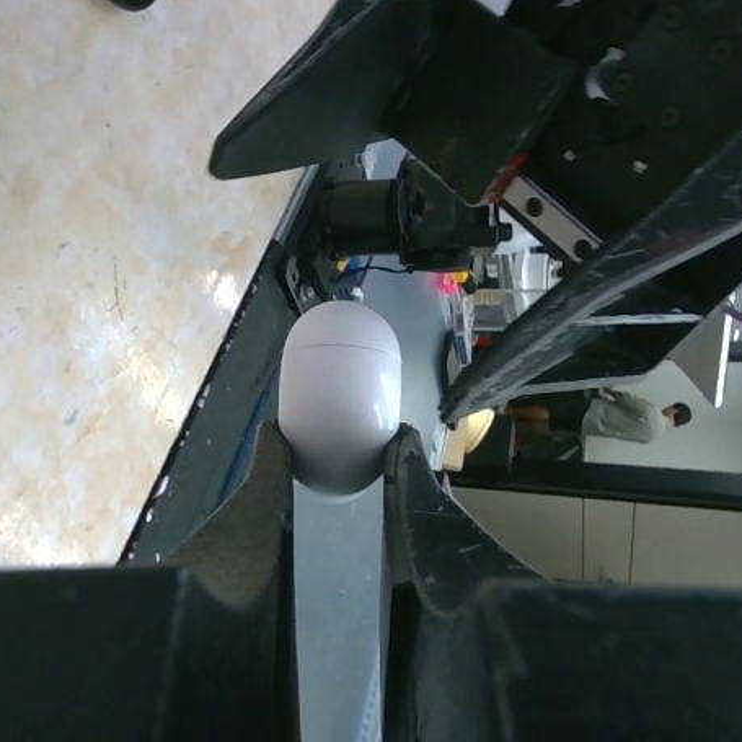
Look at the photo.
Does the white earbud fit in 11 mm of space side to side? Answer yes or no.
no
How long is the white earbud please, in mm? No need to be exact.
approximately 37 mm
